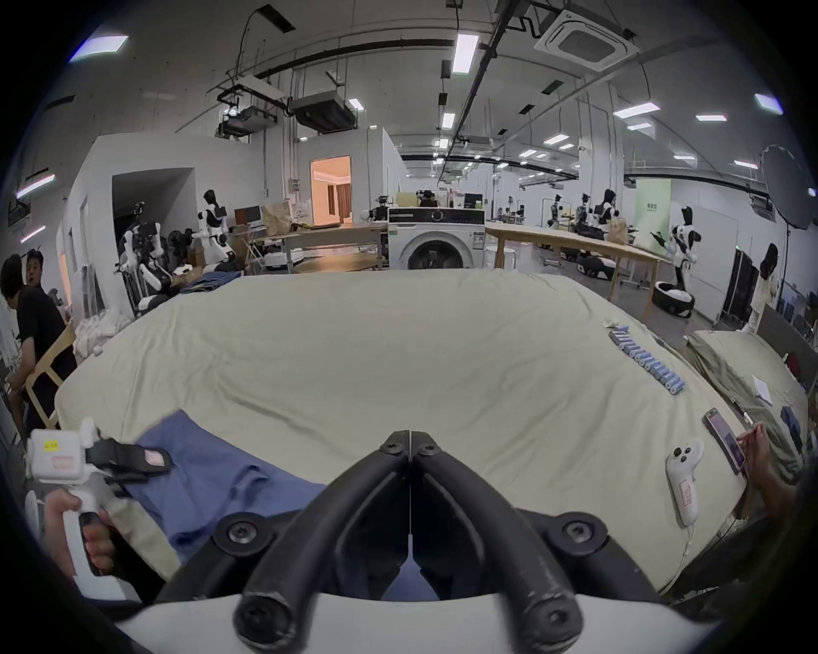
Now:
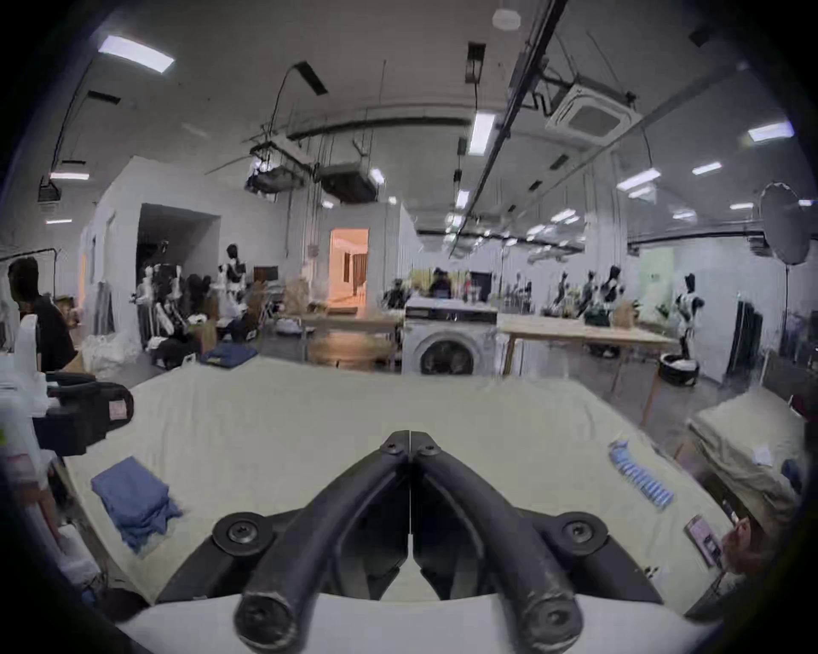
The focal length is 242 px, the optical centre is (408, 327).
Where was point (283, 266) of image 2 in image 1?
[265, 205]
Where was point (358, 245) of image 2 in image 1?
[341, 176]
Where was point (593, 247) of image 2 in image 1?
[588, 173]
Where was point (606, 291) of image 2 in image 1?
[601, 213]
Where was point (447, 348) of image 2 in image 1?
[435, 254]
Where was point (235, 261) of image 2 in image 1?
[214, 205]
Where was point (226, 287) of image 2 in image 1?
[207, 233]
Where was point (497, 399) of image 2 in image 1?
[487, 284]
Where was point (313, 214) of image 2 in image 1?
[290, 148]
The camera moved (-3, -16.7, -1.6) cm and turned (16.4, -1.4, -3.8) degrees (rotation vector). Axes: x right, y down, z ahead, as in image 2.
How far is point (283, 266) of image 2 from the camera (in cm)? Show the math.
In image 1: (265, 205)
Lens distortion: too large to triangulate
Estimated depth ≈ 573.2 cm
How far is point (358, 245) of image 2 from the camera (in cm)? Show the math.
In image 1: (341, 176)
Lens distortion: too large to triangulate
Estimated depth ≈ 634.8 cm
